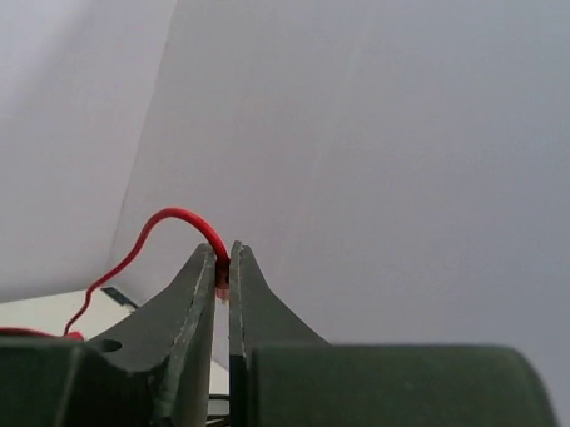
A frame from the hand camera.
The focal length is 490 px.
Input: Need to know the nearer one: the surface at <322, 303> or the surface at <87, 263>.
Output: surface at <322, 303>
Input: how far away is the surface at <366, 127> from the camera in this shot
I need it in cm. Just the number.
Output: 71.9
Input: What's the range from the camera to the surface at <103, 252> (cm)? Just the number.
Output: 97.9
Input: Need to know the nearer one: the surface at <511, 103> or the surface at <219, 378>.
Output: surface at <511, 103>
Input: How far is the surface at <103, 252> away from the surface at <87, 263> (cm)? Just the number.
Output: 4.1
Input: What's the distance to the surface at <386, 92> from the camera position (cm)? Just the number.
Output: 70.2
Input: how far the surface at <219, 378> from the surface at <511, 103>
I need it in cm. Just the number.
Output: 58.9
